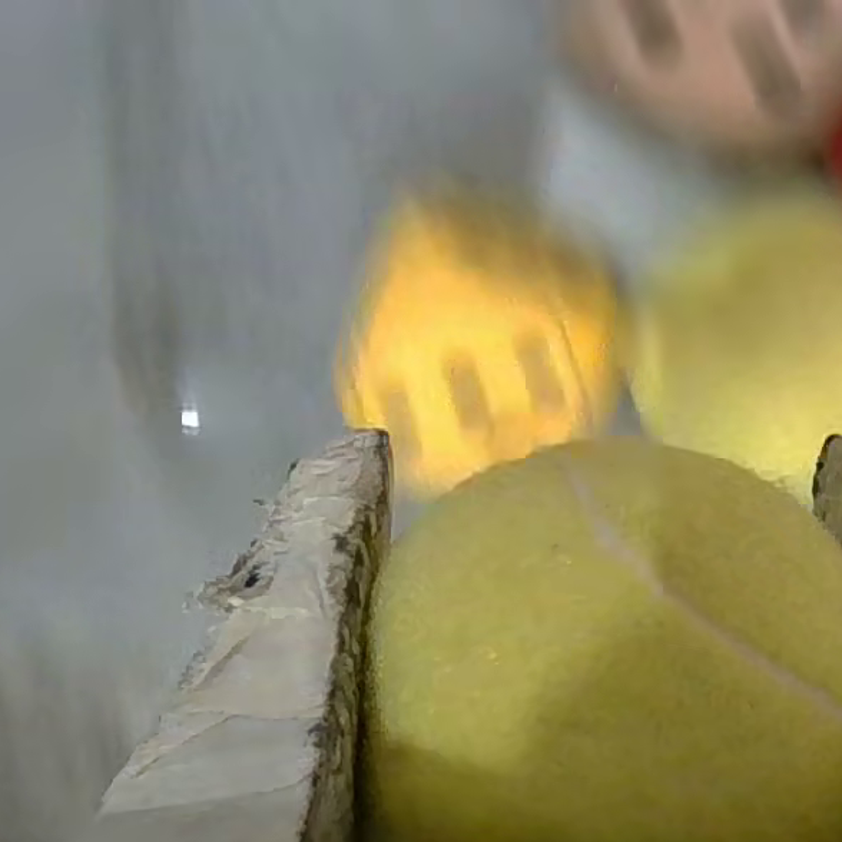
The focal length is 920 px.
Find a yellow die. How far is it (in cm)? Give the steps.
Position in the image: (477, 374)
Edges: (357, 317), (617, 395)
Span in pixels = √((617 - 357)² + (395 - 317)²) = 271 px
Physical span ≈ 5.3 cm
Depth = focal length × physical span / span in pixels = 920 × 5.3 / 271 = 18.0 cm
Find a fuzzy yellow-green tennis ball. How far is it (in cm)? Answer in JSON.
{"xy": [795, 348], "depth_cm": 16.8}
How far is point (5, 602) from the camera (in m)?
0.28
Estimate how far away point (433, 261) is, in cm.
17.4
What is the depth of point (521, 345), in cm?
17.2
